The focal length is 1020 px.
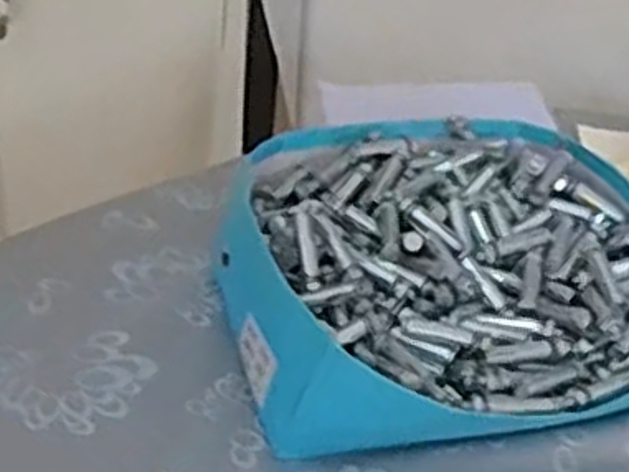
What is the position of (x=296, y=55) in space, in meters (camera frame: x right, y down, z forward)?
(-0.026, -0.249, 1.478)

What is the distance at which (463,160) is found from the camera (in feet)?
2.424

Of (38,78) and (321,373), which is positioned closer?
(321,373)

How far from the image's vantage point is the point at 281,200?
70.8 centimetres

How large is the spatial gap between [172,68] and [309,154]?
762mm

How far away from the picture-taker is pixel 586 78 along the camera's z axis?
1077mm

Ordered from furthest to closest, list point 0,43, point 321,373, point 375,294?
point 0,43, point 375,294, point 321,373

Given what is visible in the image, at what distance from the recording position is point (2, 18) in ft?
4.313

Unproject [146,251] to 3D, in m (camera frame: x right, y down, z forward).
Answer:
(-0.123, 0.012, 0.750)

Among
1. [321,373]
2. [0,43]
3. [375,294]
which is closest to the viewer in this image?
[321,373]

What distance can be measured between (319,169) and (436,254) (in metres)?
0.118

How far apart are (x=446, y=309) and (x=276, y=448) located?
0.137 meters

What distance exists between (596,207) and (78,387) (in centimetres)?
36.8

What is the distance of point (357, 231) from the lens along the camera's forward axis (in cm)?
67.6

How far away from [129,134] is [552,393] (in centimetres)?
101.1

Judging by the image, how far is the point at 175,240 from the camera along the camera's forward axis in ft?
2.486

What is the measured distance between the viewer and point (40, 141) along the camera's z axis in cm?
142.7

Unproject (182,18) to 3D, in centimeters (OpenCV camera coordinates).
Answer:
(-18.0, -29.0, 143.4)

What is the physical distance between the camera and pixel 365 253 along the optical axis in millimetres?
655

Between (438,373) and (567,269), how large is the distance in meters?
0.123

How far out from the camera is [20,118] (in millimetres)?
1399

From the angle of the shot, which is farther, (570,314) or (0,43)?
(0,43)
